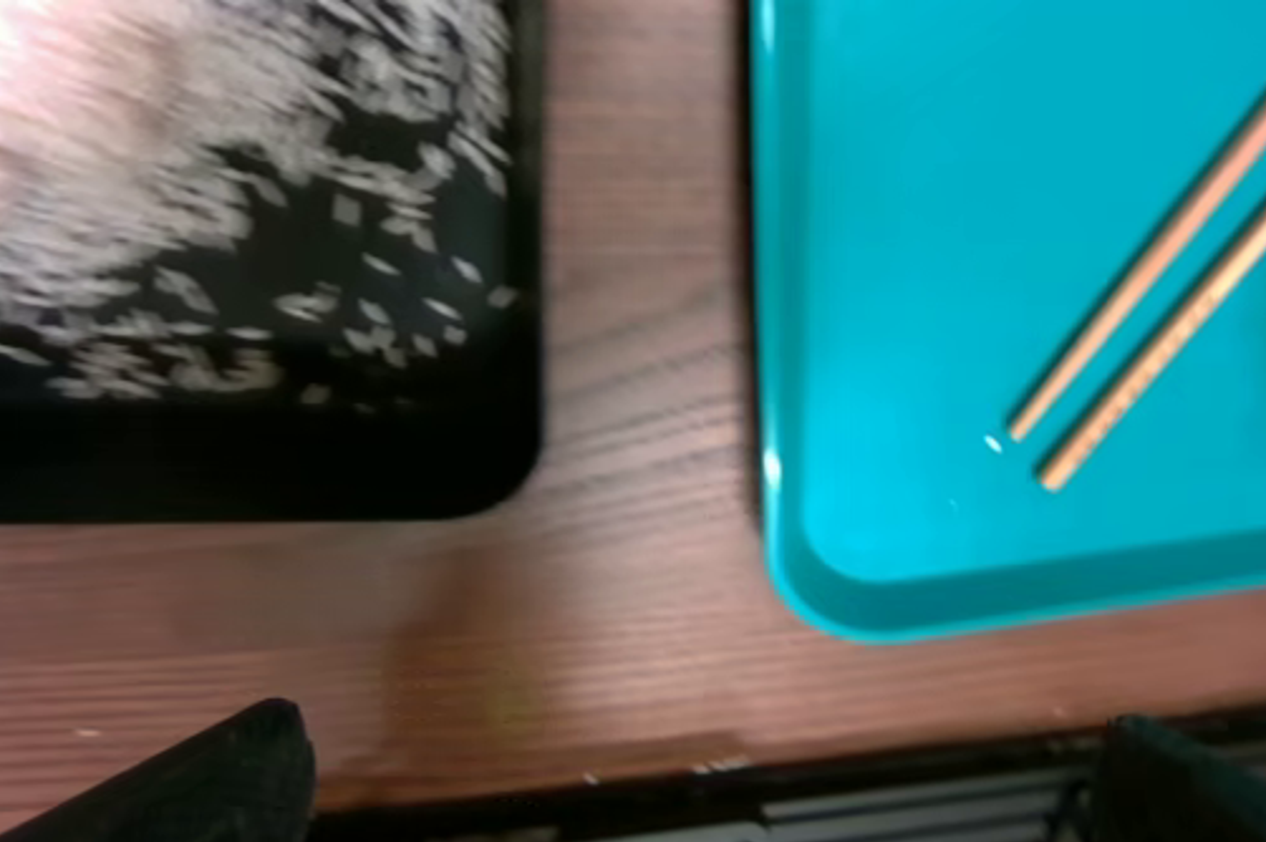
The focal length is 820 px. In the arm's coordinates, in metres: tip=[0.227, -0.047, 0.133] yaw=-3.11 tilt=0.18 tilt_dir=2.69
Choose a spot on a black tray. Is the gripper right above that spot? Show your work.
Black tray: pixel (11, 455)
Going straight down, the gripper lands at: (618, 307)
Offset right in the image ≈ -0.151 m
Offset up in the image ≈ -0.024 m
Image right, in the arm's axes = (cos(yaw), sin(yaw)) = (cos(-3.11), sin(-3.11)) = (-1.000, -0.032)
Image up, in the arm's axes = (-sin(yaw), cos(yaw)) = (0.032, -1.000)
Move = offset right × image right + offset up × image up = -0.151 × (-1.000, -0.032) + (-0.024) × (0.032, -1.000) = (0.150, 0.029) m
Goal = tip + move = (0.227, -0.047) + (0.150, 0.029) = (0.377, -0.018) m
Length of the move = √(0.150² + 0.029²) = 0.153 m
Lined up (within 0.02 m)? 0.153 ≥ 0.02, so no
